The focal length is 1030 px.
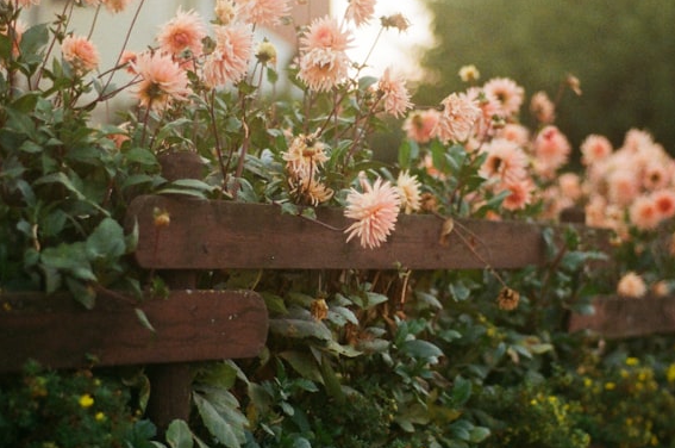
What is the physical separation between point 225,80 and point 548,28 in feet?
26.6

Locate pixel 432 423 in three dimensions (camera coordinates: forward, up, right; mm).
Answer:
(2947, -572, 274)

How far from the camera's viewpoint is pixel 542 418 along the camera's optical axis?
3.19 m

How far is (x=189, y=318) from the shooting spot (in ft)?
7.33

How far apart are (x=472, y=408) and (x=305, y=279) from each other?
2.67 ft

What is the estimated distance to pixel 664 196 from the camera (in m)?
4.88

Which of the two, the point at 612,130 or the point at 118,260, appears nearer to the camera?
the point at 118,260

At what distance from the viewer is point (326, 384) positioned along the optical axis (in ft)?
8.61

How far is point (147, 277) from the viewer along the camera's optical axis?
2208mm

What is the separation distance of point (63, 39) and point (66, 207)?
1.64ft

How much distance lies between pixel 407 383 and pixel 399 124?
2646 mm

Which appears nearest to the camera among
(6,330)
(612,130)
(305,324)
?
(6,330)

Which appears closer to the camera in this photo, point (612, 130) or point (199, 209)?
point (199, 209)

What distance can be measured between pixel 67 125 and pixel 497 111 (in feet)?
6.09

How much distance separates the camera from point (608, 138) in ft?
33.8

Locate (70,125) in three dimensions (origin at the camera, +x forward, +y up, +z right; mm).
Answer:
(2255, 213, -576)

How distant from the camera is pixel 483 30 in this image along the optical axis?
1081cm

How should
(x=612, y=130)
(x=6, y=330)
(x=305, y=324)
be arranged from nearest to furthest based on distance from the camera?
(x=6, y=330)
(x=305, y=324)
(x=612, y=130)

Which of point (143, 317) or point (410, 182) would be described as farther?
point (410, 182)

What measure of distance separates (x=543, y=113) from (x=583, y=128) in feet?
18.9

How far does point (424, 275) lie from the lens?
3304 millimetres

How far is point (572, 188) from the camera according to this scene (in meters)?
5.25

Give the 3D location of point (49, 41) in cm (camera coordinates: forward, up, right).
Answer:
(253, 44, -70)
